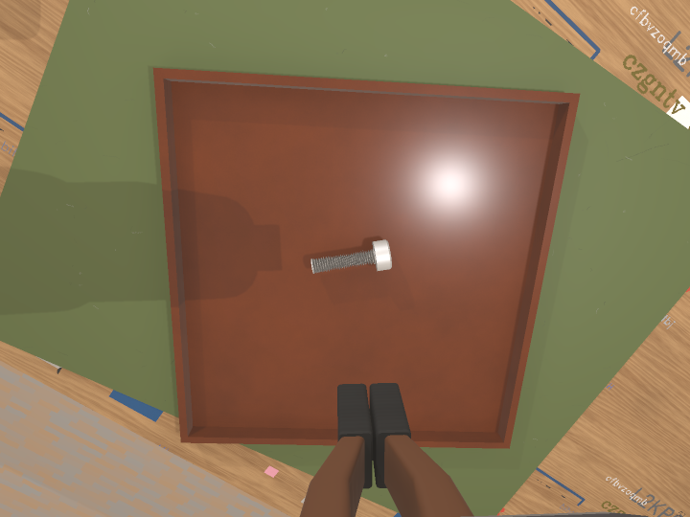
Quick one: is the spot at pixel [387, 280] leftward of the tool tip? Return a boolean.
false
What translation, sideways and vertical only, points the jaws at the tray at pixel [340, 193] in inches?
0.3 in left, then 2.1 in up
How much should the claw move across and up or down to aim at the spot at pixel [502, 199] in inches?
4.6 in right, then 1.9 in up
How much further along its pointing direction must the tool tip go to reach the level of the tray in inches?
7.3 in
